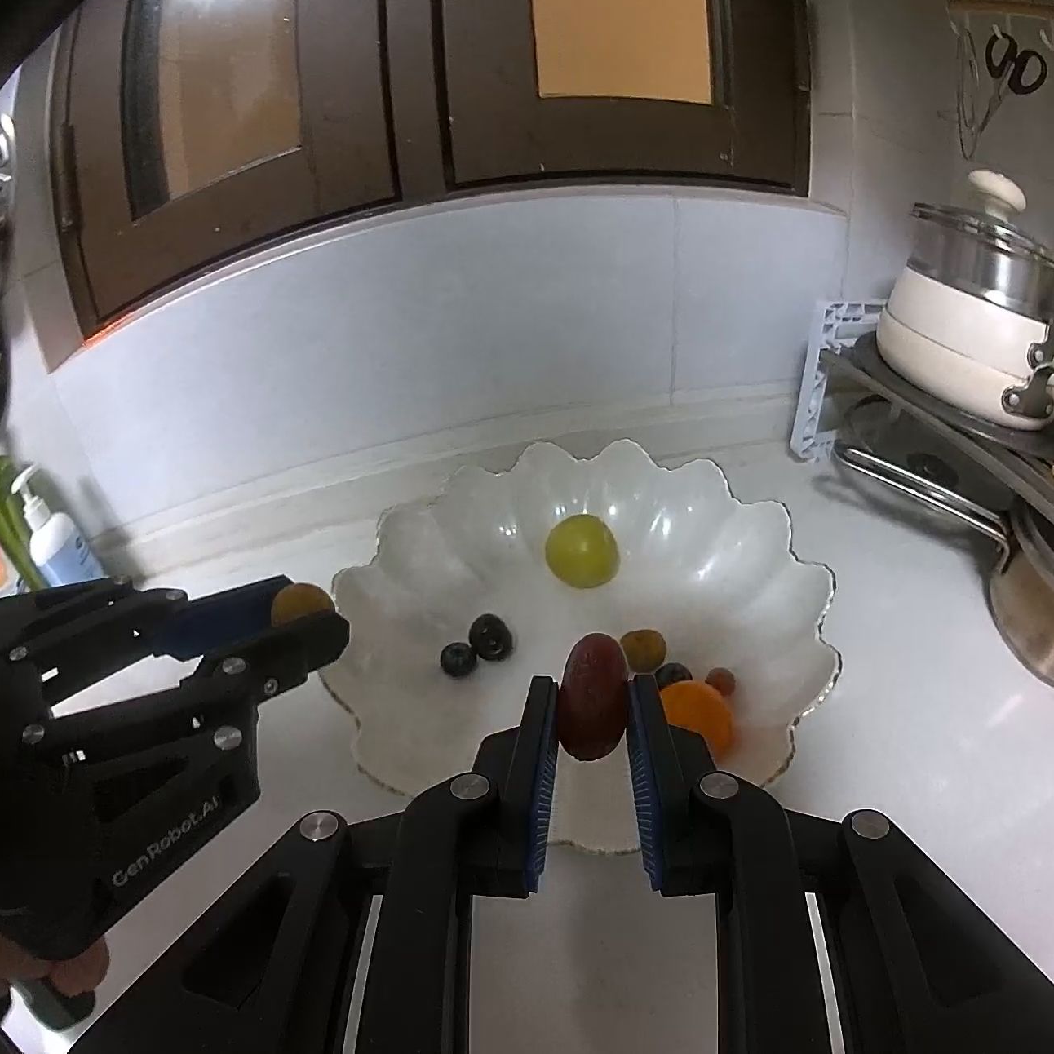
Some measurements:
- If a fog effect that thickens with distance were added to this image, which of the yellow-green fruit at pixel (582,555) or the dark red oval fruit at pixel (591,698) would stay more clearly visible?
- the dark red oval fruit
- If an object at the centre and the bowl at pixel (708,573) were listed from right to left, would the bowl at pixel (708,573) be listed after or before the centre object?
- before
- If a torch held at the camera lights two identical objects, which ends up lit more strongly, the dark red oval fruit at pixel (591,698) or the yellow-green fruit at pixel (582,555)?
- the dark red oval fruit
